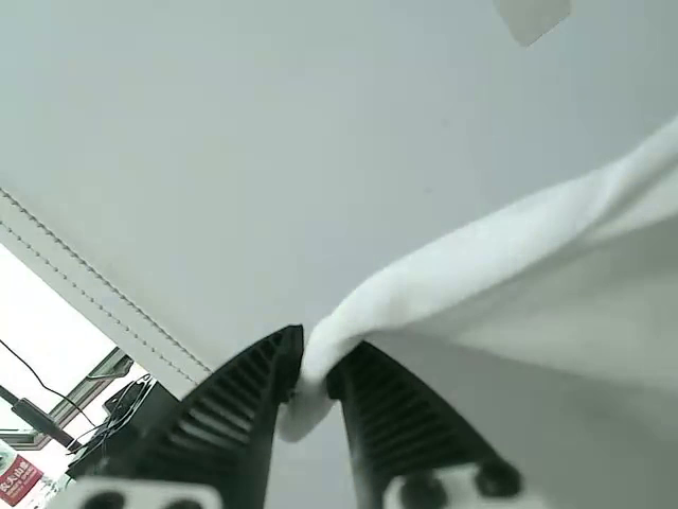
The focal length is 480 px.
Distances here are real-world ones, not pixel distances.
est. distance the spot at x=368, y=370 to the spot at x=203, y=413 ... 39 mm
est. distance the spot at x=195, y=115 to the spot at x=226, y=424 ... 328 mm
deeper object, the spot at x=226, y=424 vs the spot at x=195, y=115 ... the spot at x=195, y=115
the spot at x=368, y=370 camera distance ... 115 mm
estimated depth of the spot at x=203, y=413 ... 96 mm
